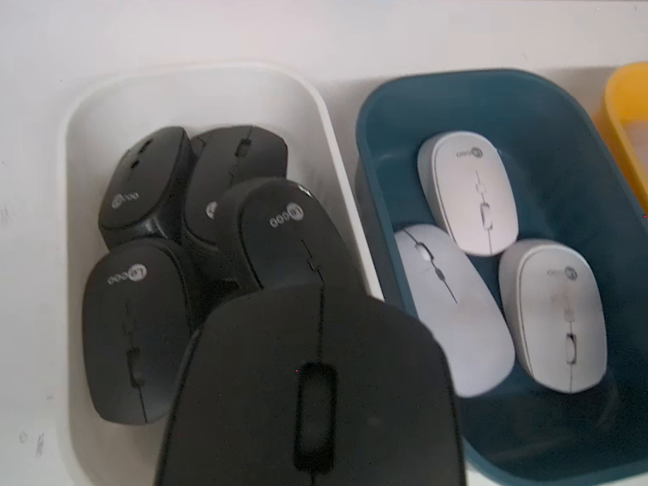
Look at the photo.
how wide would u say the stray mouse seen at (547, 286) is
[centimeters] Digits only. 6.1
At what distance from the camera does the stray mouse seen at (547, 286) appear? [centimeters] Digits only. 28.0
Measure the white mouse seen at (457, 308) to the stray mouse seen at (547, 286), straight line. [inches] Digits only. 2.4
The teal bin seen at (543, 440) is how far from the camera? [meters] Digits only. 0.270
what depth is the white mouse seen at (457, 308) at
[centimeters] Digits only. 27.4
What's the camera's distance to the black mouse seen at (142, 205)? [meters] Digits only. 0.265
